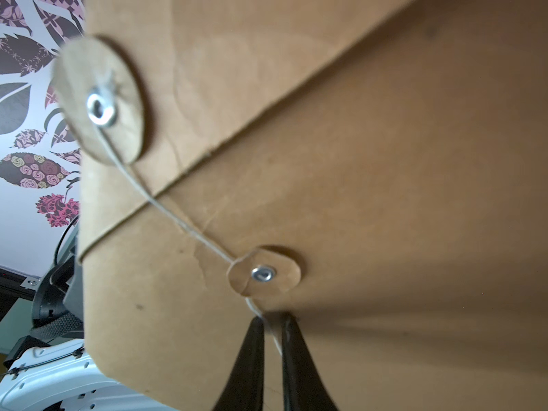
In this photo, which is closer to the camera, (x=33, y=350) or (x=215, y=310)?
(x=215, y=310)

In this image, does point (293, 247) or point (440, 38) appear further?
point (293, 247)

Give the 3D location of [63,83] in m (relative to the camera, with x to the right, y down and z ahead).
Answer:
(-0.047, -0.025, 0.050)

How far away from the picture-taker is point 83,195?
0.064 m

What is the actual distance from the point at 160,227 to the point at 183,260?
0.52 inches

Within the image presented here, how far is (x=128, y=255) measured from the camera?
0.073 metres

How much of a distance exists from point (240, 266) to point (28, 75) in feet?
1.978

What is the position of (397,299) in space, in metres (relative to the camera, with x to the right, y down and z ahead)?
(0.044, 0.031, 0.083)

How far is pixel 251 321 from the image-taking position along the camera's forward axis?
90 mm

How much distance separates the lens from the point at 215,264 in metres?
0.074

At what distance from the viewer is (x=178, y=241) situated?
0.069 metres

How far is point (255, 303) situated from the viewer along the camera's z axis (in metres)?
0.084

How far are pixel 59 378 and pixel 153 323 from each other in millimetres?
267

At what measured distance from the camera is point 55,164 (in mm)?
475

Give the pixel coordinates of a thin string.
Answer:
(164, 210)

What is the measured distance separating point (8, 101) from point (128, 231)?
1.963ft

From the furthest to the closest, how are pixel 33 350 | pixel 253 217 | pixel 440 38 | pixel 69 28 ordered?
1. pixel 69 28
2. pixel 33 350
3. pixel 253 217
4. pixel 440 38

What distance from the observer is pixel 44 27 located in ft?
1.270
